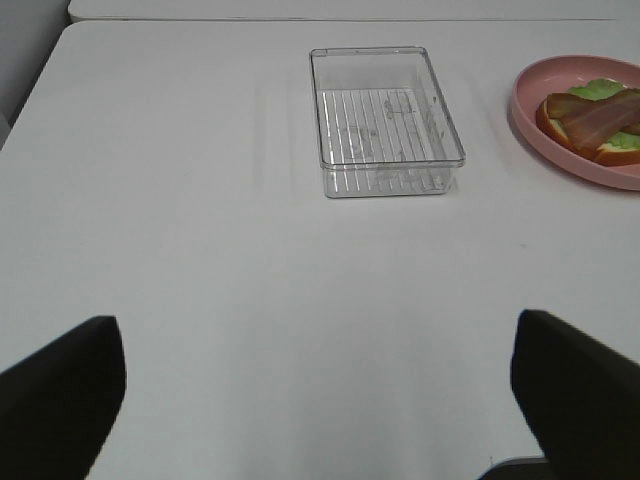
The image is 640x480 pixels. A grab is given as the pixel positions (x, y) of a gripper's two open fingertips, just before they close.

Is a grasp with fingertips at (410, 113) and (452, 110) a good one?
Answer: Yes

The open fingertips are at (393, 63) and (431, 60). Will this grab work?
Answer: No

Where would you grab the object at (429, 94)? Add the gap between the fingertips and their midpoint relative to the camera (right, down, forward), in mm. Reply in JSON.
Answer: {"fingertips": [[409, 120], [460, 120]], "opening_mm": 55, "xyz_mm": [126, -105, 532]}

